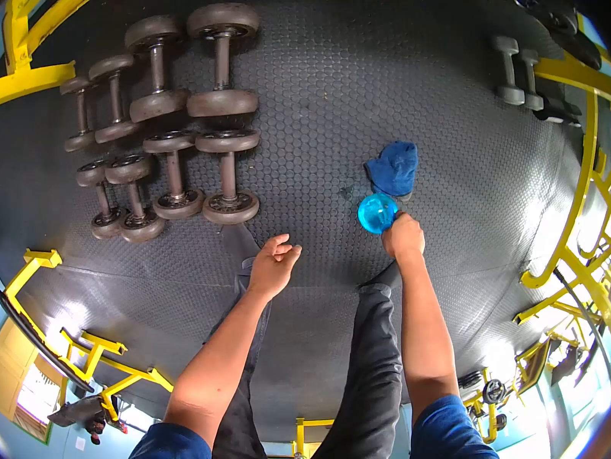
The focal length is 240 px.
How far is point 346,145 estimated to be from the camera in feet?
1.818

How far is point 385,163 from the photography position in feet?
1.831

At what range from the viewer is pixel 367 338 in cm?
59.1

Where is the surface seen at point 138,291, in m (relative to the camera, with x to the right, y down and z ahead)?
(-0.726, 0.279, 0.817)

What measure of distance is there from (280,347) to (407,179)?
909 mm

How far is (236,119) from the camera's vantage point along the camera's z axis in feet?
1.640

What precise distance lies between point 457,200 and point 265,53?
0.700m

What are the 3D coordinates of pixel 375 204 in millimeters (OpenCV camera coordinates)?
(170, -59, 555)

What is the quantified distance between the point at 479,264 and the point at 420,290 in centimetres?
77.5

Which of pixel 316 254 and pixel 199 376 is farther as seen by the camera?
pixel 316 254

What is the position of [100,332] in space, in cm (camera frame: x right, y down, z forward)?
(-149.6, 78.4, 111.8)

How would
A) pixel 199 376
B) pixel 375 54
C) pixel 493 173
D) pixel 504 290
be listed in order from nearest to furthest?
pixel 199 376 → pixel 375 54 → pixel 493 173 → pixel 504 290

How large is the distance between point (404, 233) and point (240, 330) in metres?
0.314

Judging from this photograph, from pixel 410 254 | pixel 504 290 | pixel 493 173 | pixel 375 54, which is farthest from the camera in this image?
pixel 504 290

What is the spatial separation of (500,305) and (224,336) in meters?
1.641

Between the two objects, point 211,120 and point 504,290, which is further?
point 504,290

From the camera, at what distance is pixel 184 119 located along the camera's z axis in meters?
0.510

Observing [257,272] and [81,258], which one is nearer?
[257,272]

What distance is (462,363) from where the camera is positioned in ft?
5.410

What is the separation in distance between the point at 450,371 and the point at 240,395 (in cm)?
36.4

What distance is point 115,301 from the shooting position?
0.874 metres

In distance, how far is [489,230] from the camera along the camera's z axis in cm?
72.9

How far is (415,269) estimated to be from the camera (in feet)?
1.158
